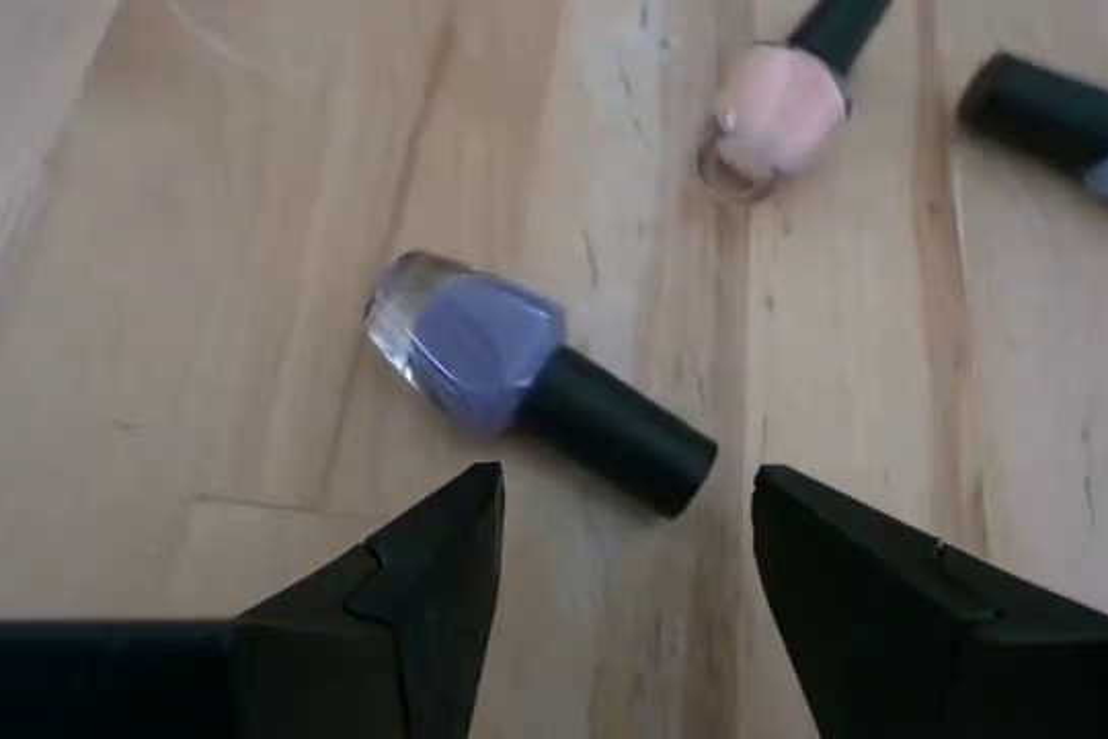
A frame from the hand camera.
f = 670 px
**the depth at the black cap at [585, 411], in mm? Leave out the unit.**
112

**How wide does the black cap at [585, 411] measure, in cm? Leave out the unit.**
1.5

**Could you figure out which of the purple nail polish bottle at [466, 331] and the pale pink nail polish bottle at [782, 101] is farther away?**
pale pink nail polish bottle

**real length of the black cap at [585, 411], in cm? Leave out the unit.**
3.3

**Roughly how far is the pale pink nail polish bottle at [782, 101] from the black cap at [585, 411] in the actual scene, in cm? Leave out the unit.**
8.0

